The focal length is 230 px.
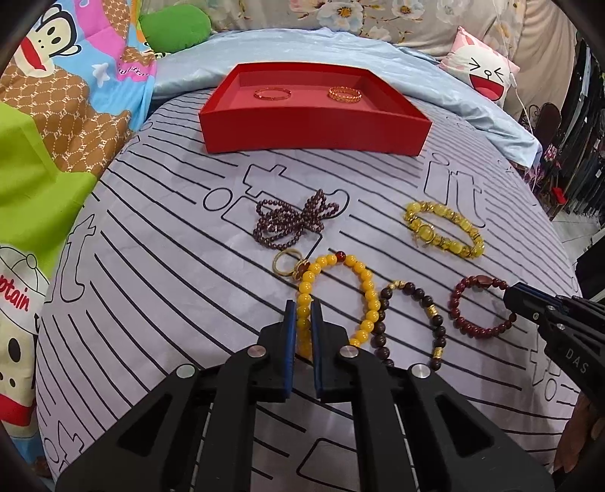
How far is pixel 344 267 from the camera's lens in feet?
0.512

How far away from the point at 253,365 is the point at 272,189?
0.495ft

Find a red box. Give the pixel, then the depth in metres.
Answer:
[313,128], 0.205 metres

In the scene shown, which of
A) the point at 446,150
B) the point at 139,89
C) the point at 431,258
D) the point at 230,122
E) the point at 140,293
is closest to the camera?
the point at 140,293

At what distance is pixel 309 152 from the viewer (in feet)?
0.735

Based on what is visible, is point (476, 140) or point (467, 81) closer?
point (476, 140)

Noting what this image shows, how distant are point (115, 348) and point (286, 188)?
0.607 feet

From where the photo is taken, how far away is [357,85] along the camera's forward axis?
1.169 feet

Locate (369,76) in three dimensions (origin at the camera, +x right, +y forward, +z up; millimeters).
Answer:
(121, 327, 307)

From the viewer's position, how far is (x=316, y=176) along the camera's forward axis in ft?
0.668

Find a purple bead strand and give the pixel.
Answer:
[295,219]

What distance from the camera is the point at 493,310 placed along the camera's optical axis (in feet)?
0.457

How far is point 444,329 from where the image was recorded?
12.7 centimetres

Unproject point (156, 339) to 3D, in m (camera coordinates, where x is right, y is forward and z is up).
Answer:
(-0.093, 0.118, -0.059)

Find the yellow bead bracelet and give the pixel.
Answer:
(365, 280)

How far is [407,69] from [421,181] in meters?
0.553

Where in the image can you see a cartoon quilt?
[56,94]

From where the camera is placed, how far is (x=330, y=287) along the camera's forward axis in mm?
147

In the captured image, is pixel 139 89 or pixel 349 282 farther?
pixel 139 89

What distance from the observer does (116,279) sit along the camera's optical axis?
5.30 inches

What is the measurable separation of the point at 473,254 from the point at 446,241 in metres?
0.032

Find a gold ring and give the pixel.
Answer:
(284, 262)

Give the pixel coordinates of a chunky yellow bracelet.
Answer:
(442, 226)
